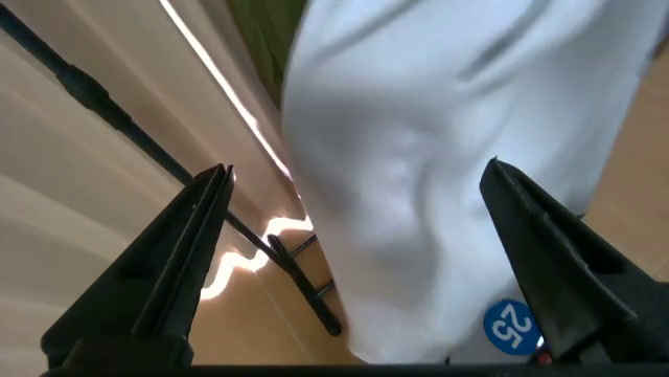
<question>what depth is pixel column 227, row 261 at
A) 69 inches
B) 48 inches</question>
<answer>B)</answer>
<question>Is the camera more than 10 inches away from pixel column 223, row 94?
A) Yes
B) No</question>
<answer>A)</answer>
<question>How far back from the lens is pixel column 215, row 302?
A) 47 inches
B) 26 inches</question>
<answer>A)</answer>
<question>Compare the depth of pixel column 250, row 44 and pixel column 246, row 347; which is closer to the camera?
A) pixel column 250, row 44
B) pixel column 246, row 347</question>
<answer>A)</answer>
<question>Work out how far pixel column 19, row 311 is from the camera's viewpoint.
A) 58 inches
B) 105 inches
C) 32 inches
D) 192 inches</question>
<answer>C)</answer>
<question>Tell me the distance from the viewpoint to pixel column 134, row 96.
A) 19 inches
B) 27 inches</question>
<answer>B)</answer>
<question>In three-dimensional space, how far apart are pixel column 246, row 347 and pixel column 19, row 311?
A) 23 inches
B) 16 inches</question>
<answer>A)</answer>
